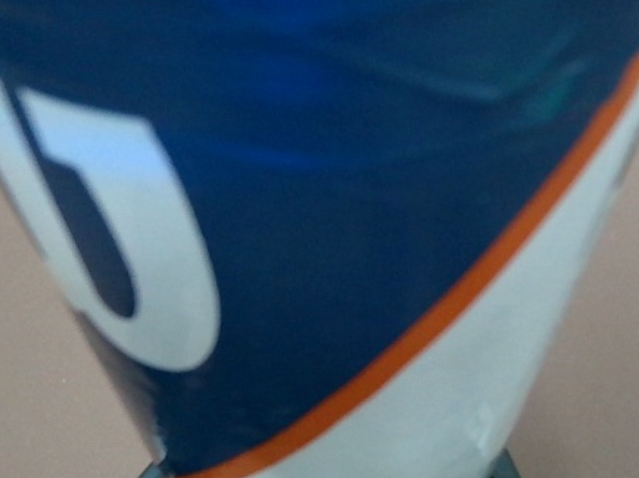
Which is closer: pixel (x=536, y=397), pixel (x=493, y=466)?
pixel (x=493, y=466)
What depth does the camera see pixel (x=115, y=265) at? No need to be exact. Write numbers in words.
eighty-one millimetres
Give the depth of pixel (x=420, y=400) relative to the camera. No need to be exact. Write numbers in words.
eighty-eight millimetres
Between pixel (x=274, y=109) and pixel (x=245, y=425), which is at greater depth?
pixel (x=245, y=425)
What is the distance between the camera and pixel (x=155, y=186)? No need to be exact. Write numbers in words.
seventy-three millimetres
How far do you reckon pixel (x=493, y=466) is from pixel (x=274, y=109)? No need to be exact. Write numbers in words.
one hundred four millimetres
